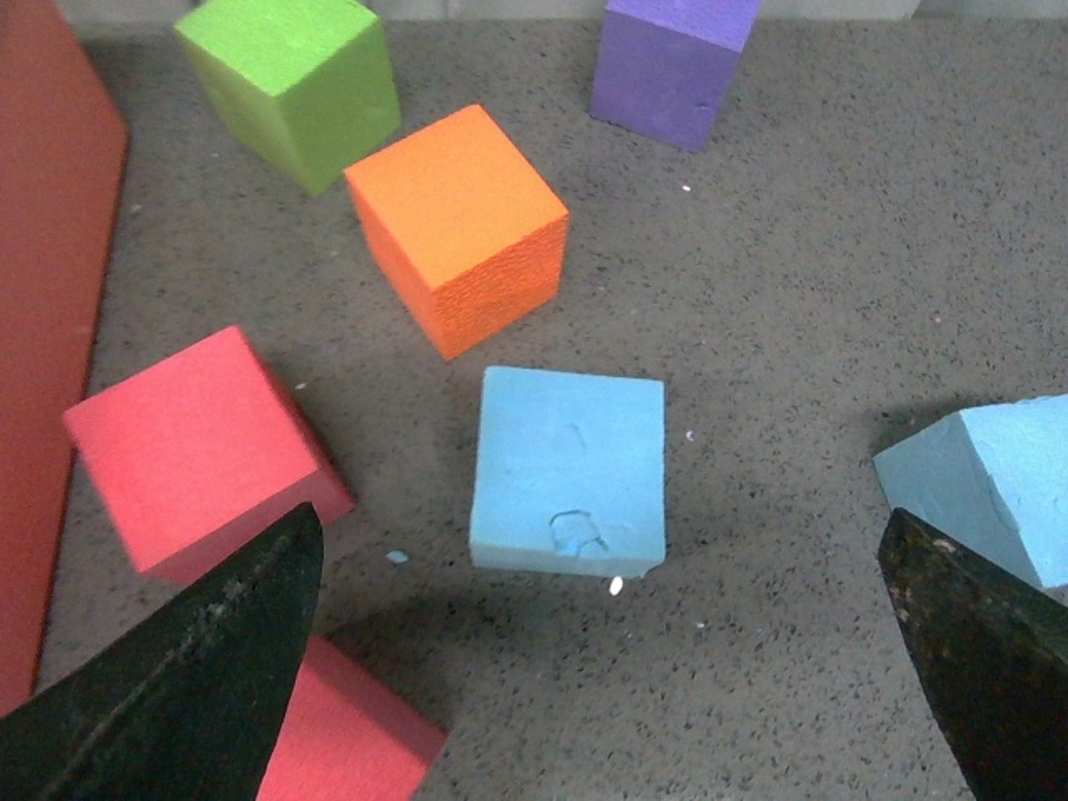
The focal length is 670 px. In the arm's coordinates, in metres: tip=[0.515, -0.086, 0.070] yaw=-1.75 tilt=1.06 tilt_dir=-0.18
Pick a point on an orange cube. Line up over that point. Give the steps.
Orange cube: pixel (464, 226)
Spot straight below the gripper: (550, 683)
Offset right in the picture ≈ -0.033 m
Offset up in the picture ≈ 0.136 m
Picture right, in the arm's axes = (cos(yaw), sin(yaw)) = (cos(-1.75), sin(-1.75)) = (-0.178, -0.984)
Picture up, in the arm's axes = (-sin(yaw), cos(yaw)) = (0.984, -0.178)
Move = offset right × picture right + offset up × picture up = -0.033 × (-0.178, -0.984) + 0.136 × (0.984, -0.178) = (0.140, 0.008) m
Goal = tip + move = (0.515, -0.086) + (0.140, 0.008) = (0.655, -0.078) m
Length of the move = √(0.140² + 0.008²) = 0.140 m
Lined up to begin with (within 0.02 m)? 0.140 ≥ 0.02, so no
